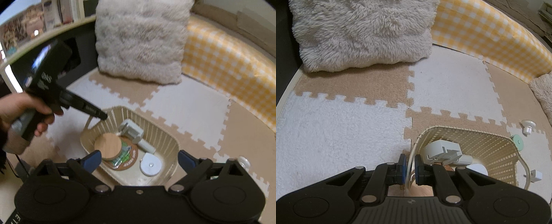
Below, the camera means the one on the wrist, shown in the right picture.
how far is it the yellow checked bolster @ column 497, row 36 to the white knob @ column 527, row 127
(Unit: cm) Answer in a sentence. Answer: A straight line from the yellow checked bolster @ column 497, row 36 to the white knob @ column 527, row 127 would be 31.7 cm long.
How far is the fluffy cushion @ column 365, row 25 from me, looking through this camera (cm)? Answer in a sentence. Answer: Judging by eye, the fluffy cushion @ column 365, row 25 is 23.1 cm from the camera.
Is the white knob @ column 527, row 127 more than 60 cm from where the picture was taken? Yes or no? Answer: no
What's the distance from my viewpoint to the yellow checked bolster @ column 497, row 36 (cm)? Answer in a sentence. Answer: The camera sees the yellow checked bolster @ column 497, row 36 at a depth of 38.5 cm.
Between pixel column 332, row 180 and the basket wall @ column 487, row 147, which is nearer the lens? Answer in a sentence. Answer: Between pixel column 332, row 180 and the basket wall @ column 487, row 147, the nearer to the camera turns out to be pixel column 332, row 180.
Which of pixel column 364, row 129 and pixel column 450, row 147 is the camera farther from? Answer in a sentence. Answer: From the camera's viewpoint, the farther of pixel column 364, row 129 and pixel column 450, row 147 is pixel column 364, row 129.
